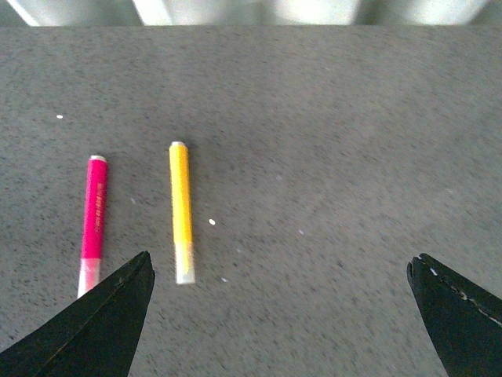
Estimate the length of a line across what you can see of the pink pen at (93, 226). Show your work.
Actual span ≈ 1.8 cm
Endpoints: (83, 226), (103, 227)
Span in pixels = √((103 − 83)² + (227 − 226)²) = 20 px
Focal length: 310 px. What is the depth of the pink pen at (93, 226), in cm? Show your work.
Distance from the camera = focal length × actual span ÷ span in pixels = 310 × 1.8 ÷ 20 = 27.9 cm
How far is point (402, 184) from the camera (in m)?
0.301
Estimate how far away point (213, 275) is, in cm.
27.9
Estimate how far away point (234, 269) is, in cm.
28.0
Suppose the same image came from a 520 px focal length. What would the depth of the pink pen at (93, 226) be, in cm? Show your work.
Distance from the camera = focal length × actual span ÷ span in pixels = 520 × 1.8 ÷ 20 = 46.8 cm
